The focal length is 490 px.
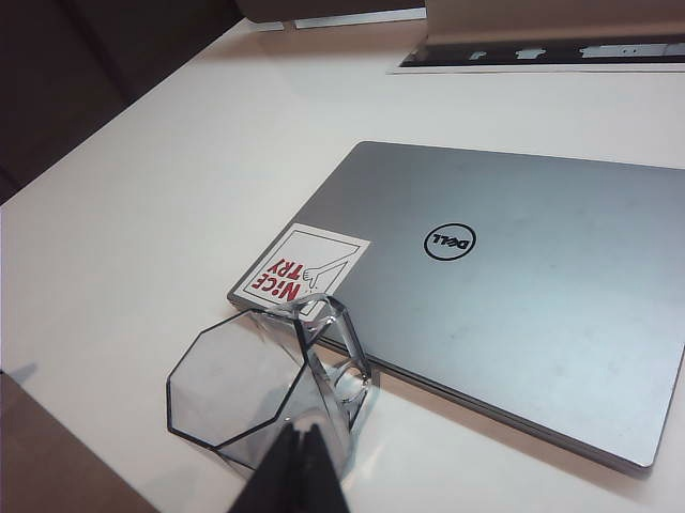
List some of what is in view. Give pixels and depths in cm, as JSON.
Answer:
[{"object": "closed slim silver-grey laptop", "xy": [514, 289], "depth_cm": 33.1}]

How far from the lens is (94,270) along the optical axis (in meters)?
0.558

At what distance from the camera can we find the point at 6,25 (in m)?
1.678

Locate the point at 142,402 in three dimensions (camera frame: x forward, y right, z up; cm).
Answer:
(39.7, -16.7, -12.0)

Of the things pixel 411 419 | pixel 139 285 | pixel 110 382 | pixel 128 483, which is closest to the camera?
pixel 411 419

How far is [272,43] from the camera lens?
900 millimetres

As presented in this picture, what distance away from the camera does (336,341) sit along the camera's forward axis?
35.2 cm

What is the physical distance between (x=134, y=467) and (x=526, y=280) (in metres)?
0.310

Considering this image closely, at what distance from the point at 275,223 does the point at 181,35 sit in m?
2.086

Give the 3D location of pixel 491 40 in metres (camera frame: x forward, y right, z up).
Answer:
(0.638, 0.187, 0.281)

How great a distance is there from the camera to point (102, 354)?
1.490 ft

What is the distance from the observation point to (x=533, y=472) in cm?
26.9

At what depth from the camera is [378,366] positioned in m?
0.334

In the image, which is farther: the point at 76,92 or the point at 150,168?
the point at 76,92

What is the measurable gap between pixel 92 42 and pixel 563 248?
2.141 meters

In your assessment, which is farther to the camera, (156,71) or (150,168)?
(156,71)

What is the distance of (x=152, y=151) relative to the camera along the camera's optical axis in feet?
2.419

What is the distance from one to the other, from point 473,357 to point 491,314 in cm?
3.4
